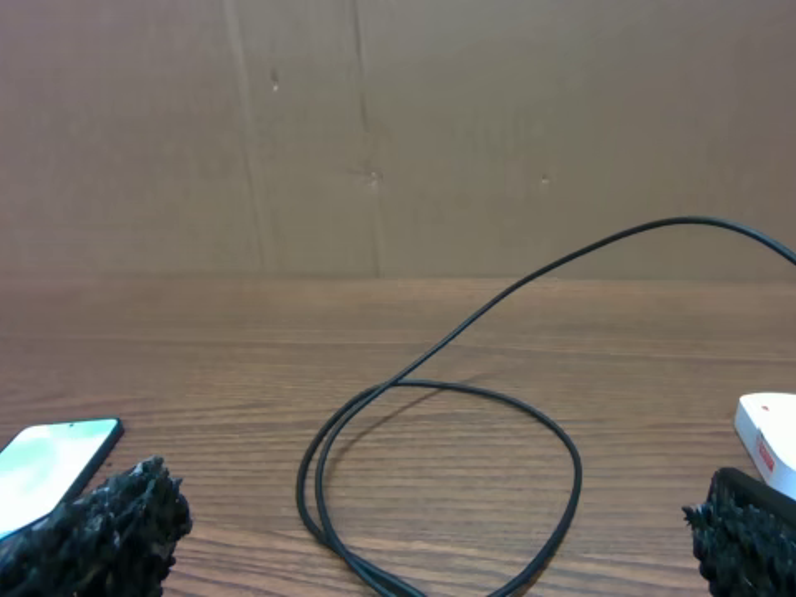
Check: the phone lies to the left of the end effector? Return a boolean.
true
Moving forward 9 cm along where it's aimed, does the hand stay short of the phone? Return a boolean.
true
